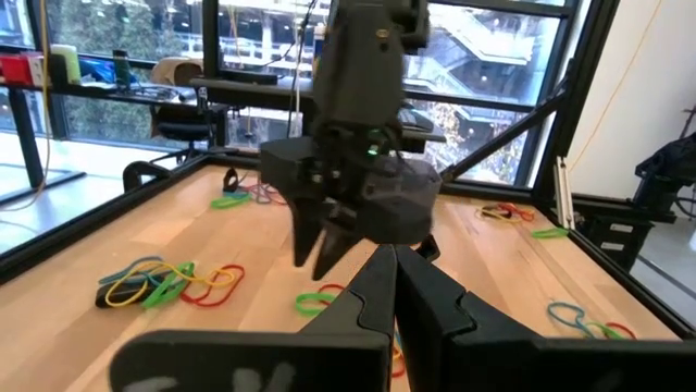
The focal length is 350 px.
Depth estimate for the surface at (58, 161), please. ~313.6 cm
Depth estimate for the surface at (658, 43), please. ~257.6 cm
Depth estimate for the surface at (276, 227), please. ~52.6 cm
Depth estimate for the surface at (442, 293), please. ~7.2 cm
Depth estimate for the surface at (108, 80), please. ~218.7 cm
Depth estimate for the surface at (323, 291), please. ~39.2 cm
